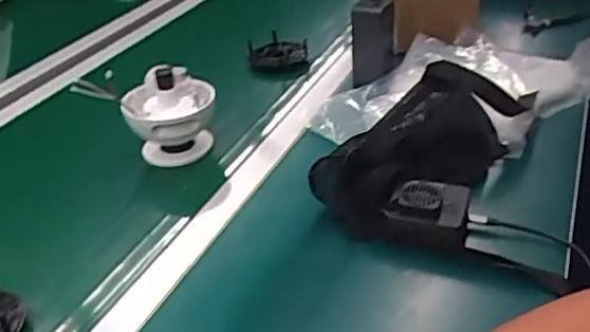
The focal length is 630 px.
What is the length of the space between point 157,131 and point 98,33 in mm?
484

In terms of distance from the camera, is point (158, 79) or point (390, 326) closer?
point (390, 326)

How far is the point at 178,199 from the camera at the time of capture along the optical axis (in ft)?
2.927

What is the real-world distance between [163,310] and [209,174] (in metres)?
0.281

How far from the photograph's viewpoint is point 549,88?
2.814ft

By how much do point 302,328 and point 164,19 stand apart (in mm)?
846

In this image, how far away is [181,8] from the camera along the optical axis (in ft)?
4.177

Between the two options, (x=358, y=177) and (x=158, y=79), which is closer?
(x=358, y=177)

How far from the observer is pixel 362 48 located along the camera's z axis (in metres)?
1.058

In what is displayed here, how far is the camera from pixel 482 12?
1.095 metres

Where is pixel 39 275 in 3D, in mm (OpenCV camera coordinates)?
(-454, 195, 1115)

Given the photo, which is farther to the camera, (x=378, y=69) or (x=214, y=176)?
(x=378, y=69)

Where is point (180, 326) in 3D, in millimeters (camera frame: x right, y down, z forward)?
(-109, 152, 593)

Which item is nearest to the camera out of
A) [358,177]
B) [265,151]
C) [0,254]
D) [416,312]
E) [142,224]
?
[416,312]

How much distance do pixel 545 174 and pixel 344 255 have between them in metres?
0.304

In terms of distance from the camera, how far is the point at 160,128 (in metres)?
0.748

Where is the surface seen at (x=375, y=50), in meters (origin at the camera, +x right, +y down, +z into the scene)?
(0.139, -0.199, 1.080)

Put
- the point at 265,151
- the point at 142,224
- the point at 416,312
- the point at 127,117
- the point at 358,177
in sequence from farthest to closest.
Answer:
the point at 142,224 > the point at 265,151 > the point at 127,117 > the point at 358,177 > the point at 416,312

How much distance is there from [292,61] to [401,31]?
0.613 ft

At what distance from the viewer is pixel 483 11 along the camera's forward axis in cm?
109.6

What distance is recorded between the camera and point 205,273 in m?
0.638

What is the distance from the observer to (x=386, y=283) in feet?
2.048

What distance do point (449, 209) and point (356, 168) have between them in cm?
10.4
